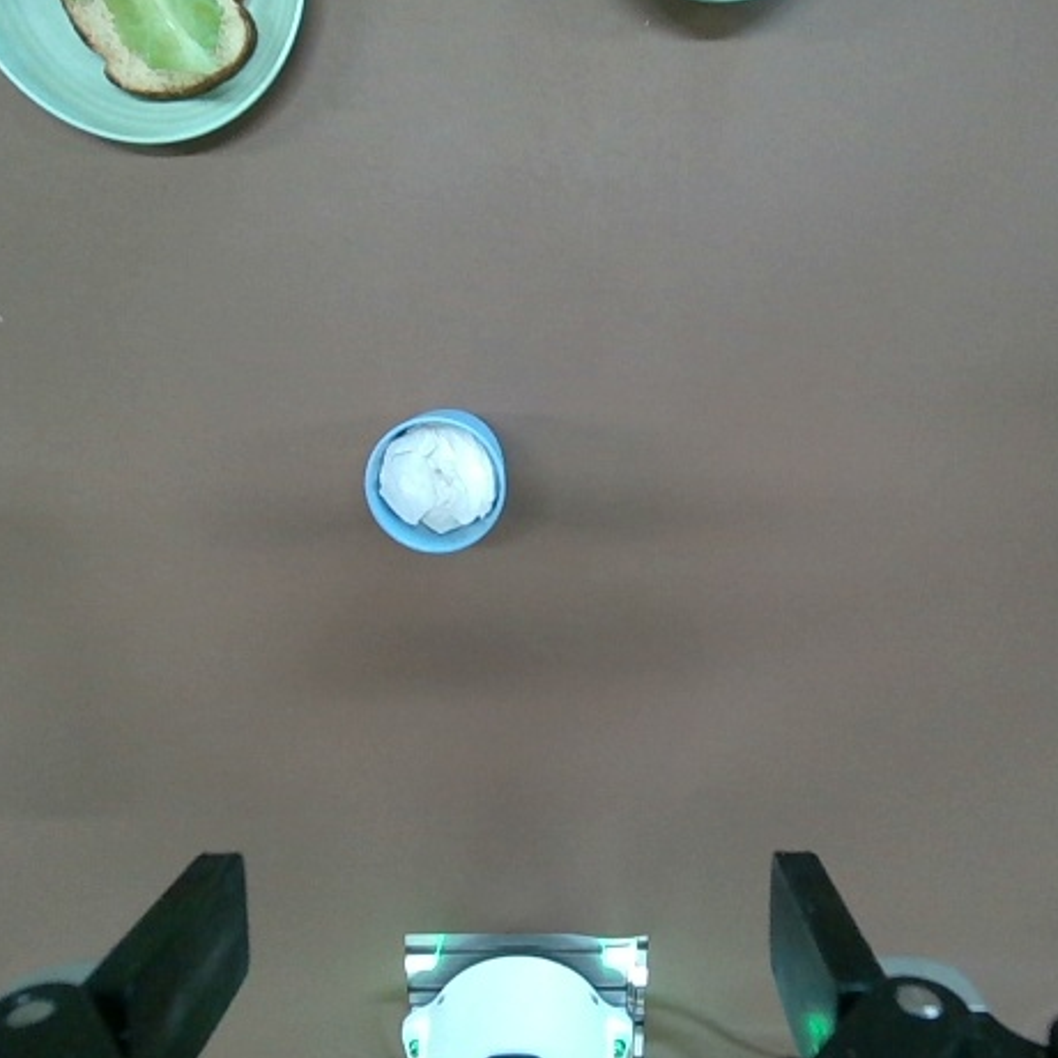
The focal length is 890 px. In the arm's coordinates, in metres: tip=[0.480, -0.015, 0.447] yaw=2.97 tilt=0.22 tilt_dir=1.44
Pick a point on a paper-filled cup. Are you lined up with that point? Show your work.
Paper-filled cup: pixel (435, 472)
Going straight down, the gripper lands at: (544, 421)
Gap right in the image ~ -0.066 m
Gap up in the image ~ -0.018 m
Image right, in the arm's axes = (cos(yaw), sin(yaw)) = (cos(2.97), sin(2.97)) = (-0.985, 0.171)
Image up, in the arm's axes = (-sin(yaw), cos(yaw)) = (-0.171, -0.985)
Move = gap right * image right + gap up * image up = -0.066 * (-0.985, 0.171) + (-0.018) * (-0.171, -0.985) = (0.068, 0.006) m
Goal = tip + move = (0.480, -0.015) + (0.068, 0.006) = (0.548, -0.009) m
Length of the move = sqrt(0.068**2 + 0.006**2) = 0.068 m
Lined up (within 0.02 m)? 0.068 >= 0.02, so no
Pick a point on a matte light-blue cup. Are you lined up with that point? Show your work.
Matte light-blue cup: pixel (419, 537)
Going straight down, the gripper lands at: (544, 421)
Gap right in the image ~ -0.073 m
Gap up in the image ~ -0.050 m
Image right, in the arm's axes = (cos(yaw), sin(yaw)) = (cos(2.97), sin(2.97)) = (-0.985, 0.171)
Image up, in the arm's axes = (-sin(yaw), cos(yaw)) = (-0.171, -0.985)
Move = gap right * image right + gap up * image up = -0.073 * (-0.985, 0.171) + (-0.050) * (-0.171, -0.985) = (0.080, 0.037) m
Goal = tip + move = (0.480, -0.015) + (0.080, 0.037) = (0.560, 0.022) m
Length of the move = sqrt(0.080**2 + 0.037**2) = 0.088 m
Lined up (within 0.02 m)? 0.088 >= 0.02, so no
